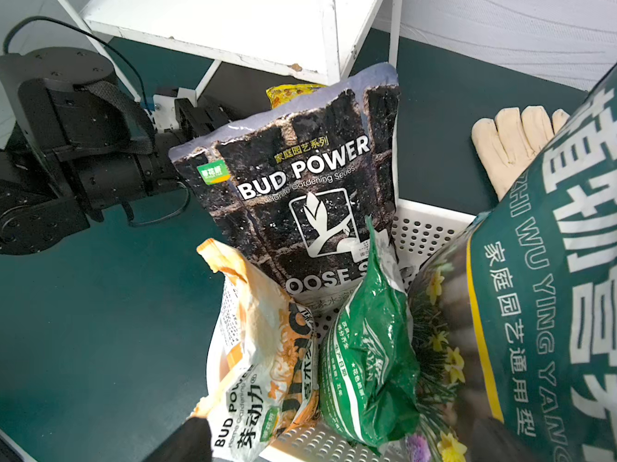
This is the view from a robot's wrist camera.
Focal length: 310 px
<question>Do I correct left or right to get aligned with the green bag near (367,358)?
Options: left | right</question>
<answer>right</answer>
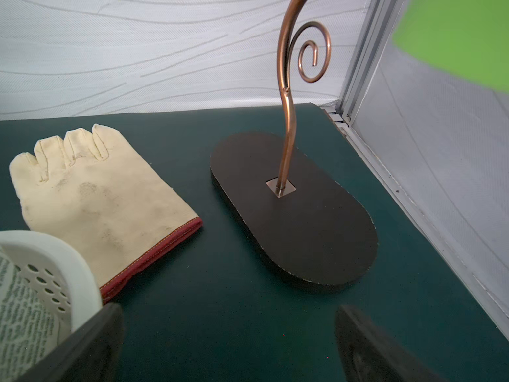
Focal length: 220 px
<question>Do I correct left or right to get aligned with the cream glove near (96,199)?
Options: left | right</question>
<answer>left</answer>
